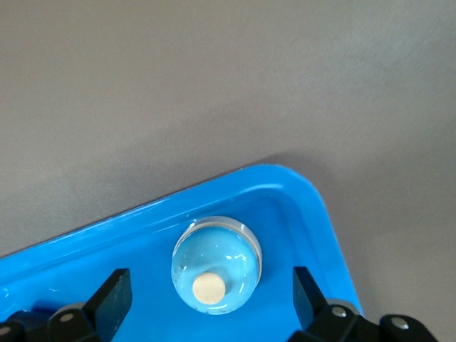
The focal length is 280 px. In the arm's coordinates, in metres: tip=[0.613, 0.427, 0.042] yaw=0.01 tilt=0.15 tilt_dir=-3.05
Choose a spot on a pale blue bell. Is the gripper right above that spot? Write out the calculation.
Pale blue bell: pixel (216, 265)
Where the gripper would land: (212, 270)
Offset right in the picture ≈ 0.002 m
Offset up in the picture ≈ 0.001 m
Picture right, in the arm's axes = (cos(yaw), sin(yaw)) = (cos(0.01), sin(0.01)) = (1.000, 0.010)
Picture up, in the arm's axes = (-sin(yaw), cos(yaw)) = (-0.010, 1.000)
Move = offset right × picture right + offset up × picture up = 0.002 × (1.000, 0.010) + 0.001 × (-0.010, 1.000) = (0.002, 0.001) m
Target = tip + move = (0.613, 0.427) + (0.002, 0.001) = (0.615, 0.428) m
Length of the move = √(0.002² + 0.001²) = 0.002 m
Lined up (within 0.02 m)? 0.002 < 0.02, so yes
